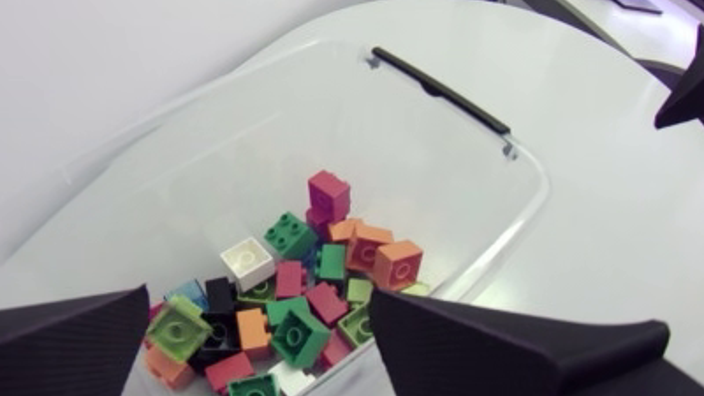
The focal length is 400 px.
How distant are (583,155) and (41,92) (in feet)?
2.15

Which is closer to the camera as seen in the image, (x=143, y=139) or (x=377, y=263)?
(x=143, y=139)

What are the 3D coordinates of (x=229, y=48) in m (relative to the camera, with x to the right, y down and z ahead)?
(-0.171, -0.221, 0.535)

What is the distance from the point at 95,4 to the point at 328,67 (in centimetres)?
27.1

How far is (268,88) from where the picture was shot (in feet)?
0.84

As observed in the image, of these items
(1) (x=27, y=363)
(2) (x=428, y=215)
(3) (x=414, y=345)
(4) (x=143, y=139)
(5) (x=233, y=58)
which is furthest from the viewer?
(5) (x=233, y=58)

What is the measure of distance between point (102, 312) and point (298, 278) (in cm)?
24.4

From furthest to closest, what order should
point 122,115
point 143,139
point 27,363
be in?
1. point 122,115
2. point 143,139
3. point 27,363

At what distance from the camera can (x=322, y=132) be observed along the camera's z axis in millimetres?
307

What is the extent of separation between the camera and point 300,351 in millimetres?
262

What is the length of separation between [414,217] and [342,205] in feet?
0.23

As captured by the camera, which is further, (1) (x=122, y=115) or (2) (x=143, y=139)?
(1) (x=122, y=115)

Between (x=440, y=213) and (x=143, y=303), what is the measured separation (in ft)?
0.67

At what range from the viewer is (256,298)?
0.30m

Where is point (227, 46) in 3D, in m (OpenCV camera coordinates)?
(-0.173, -0.222, 0.531)

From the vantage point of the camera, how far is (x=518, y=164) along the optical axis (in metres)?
0.20

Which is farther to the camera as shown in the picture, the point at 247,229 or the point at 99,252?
the point at 247,229

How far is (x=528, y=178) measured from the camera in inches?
7.85

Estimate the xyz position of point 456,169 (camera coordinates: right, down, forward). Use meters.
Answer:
(0.064, -0.016, 0.235)

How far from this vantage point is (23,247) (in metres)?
0.16

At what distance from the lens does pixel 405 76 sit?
9.50 inches

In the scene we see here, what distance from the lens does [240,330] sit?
10.82 inches

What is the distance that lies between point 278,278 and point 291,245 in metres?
0.03
